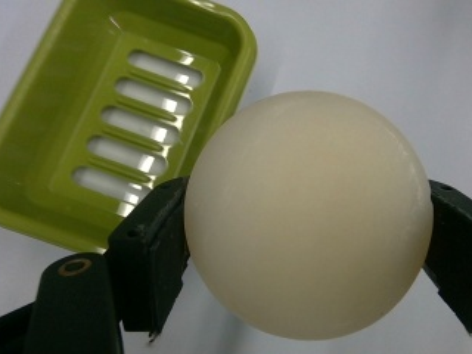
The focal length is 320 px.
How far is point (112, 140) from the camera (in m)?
0.169
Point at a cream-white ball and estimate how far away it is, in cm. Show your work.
Position in the image: (309, 219)
Edges: (185, 215), (431, 215)
Size in pixels = 431 - 185 = 246 px
Physical size ~ 6.2 cm
Distance = focal length * physical size / size in pixels = 320 * 6.2 / 246 = 8.1 cm
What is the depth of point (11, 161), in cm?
14.3
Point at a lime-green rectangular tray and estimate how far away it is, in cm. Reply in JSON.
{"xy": [129, 92], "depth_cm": 17.4}
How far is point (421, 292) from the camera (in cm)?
17.8
